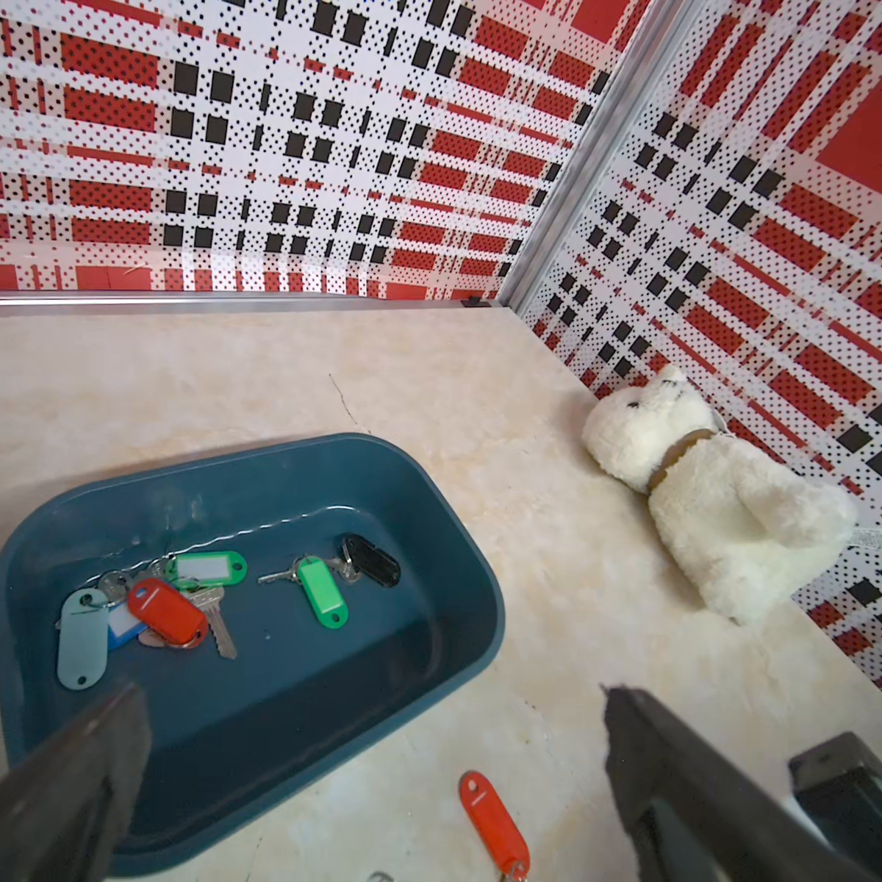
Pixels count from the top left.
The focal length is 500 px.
Which side of the fingers is the storage box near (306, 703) on, and how far over? I need it in inches.
Answer:
1.5 left
How far should the end effector advance along its axis to be level with the storage box? I need it in inches. Just the number.
Answer:
5.0
